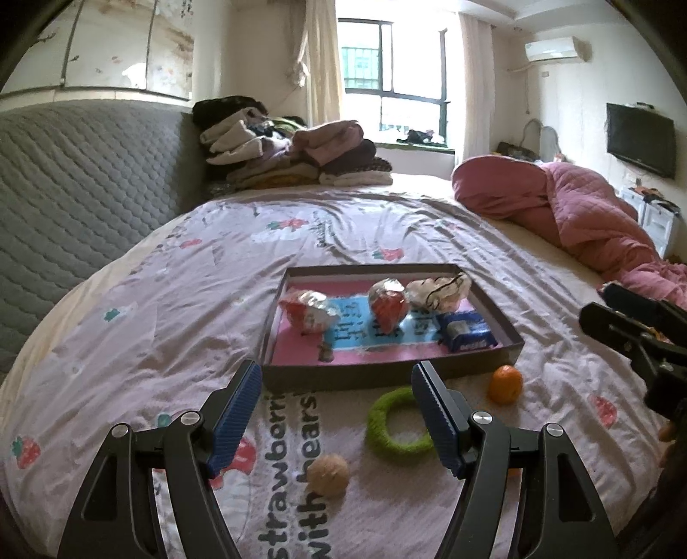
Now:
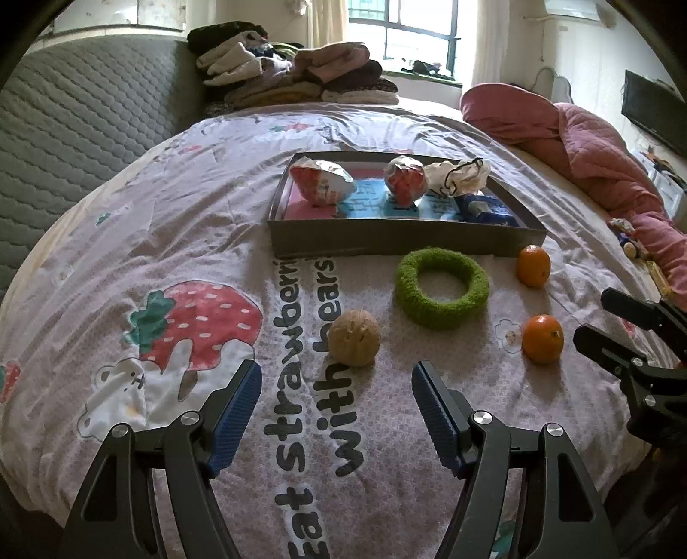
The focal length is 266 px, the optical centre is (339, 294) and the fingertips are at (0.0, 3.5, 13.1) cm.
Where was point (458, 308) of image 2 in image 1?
[417, 451]
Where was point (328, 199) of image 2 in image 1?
[315, 329]
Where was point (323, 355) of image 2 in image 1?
[304, 485]
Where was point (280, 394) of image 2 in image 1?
[270, 514]
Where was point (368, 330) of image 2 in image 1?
[337, 474]
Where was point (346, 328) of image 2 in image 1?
[320, 472]
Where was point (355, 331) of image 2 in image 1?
[327, 474]
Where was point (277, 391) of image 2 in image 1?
[267, 512]
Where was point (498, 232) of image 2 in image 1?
[472, 357]
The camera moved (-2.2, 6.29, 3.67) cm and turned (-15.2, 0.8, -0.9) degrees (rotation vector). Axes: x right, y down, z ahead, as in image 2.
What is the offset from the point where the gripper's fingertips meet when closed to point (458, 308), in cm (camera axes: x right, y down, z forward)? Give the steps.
Match in image 1: (417, 451)
Lens distortion: too large to triangulate
Depth by eye ≈ 16.5 cm
Right of the camera ≈ 8.0 cm
Down from the camera ≈ 0.9 cm
Offset = (right, down, depth) − fingertips = (8.0, 0.9, 16.5) − (0.0, 3.5, 13.1) = (8.0, -2.6, 3.4) cm
Between the fingers? no
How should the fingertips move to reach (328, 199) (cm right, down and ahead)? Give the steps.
Match in image 1: (315, 329)
Lens distortion: too large to triangulate
Depth by eye ≈ 28.1 cm
Right of the camera ≈ -1.2 cm
Down from the camera ≈ -10.6 cm
Offset = (right, down, depth) − fingertips = (-1.2, -10.6, 28.1) − (0.0, 3.5, 13.1) = (-1.2, -14.1, 15.0) cm
Between the fingers? no
